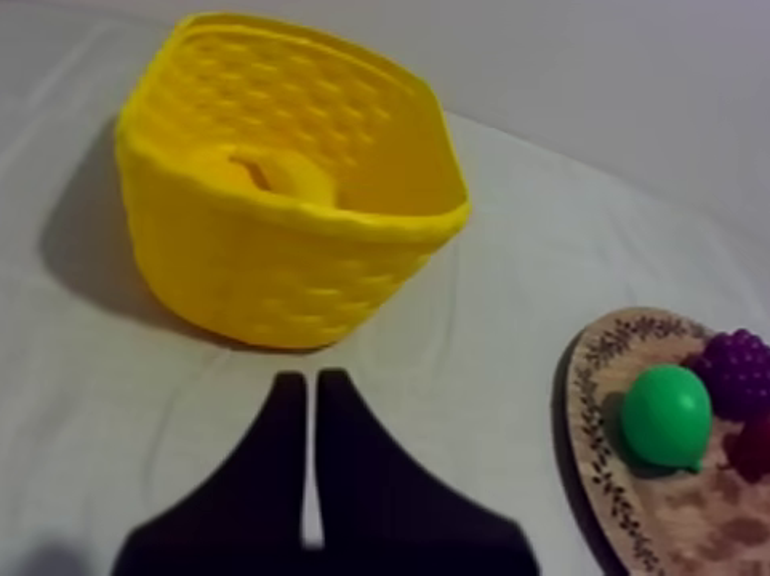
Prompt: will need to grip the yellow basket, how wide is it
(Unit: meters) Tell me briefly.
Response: I'd estimate 0.181m.

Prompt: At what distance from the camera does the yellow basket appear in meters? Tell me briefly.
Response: 0.325m or so.

